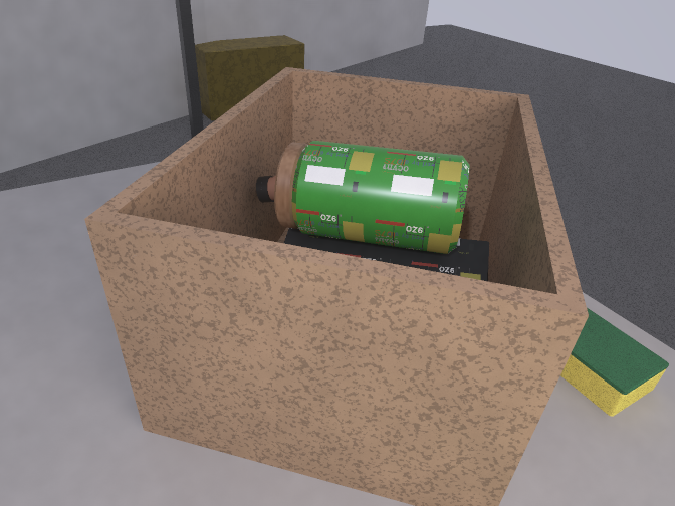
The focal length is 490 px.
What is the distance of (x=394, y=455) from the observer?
362 millimetres

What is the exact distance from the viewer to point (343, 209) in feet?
1.230

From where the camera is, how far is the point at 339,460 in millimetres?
383

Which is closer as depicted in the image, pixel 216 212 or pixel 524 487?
pixel 524 487

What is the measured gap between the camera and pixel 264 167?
0.576 metres

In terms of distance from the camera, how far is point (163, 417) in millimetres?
411

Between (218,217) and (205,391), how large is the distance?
6.80 inches

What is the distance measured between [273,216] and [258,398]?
12.74 inches

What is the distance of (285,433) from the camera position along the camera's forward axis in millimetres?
380

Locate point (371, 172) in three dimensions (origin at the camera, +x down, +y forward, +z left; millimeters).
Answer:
(-61, 369, -25)

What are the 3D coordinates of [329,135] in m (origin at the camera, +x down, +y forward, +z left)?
(-0.158, 0.650, 0.011)

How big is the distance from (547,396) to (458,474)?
105 millimetres

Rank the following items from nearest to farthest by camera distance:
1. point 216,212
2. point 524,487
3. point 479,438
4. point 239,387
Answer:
1. point 479,438
2. point 239,387
3. point 524,487
4. point 216,212

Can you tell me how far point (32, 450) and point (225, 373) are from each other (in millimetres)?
200

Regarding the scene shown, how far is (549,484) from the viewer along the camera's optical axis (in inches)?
16.34

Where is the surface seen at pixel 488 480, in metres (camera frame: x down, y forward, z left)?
(0.162, 0.352, -0.108)

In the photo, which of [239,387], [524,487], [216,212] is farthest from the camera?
[216,212]

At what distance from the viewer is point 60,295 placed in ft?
1.869

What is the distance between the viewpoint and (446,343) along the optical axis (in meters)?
0.291

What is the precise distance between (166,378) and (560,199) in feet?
7.797

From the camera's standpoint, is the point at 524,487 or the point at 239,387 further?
the point at 524,487

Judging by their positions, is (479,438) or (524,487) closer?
(479,438)

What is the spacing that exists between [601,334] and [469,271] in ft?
0.692
